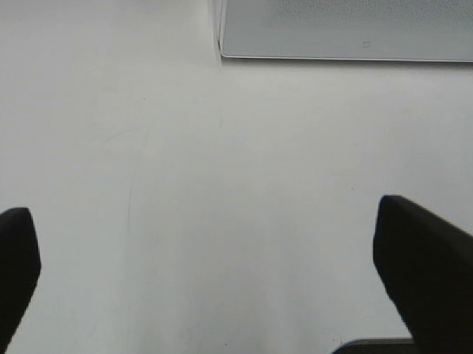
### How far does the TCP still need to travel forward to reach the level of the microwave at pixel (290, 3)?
Roughly 39.1 cm ahead of the tips.

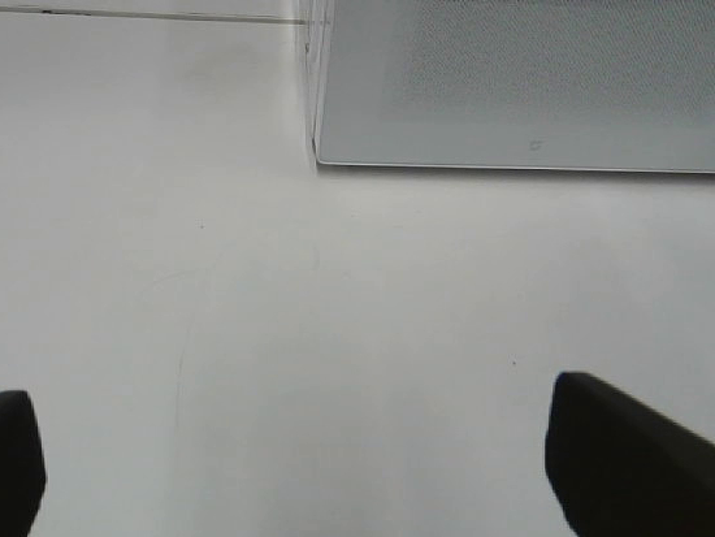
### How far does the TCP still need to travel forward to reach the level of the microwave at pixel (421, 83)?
Roughly 40.5 cm ahead of the tips.

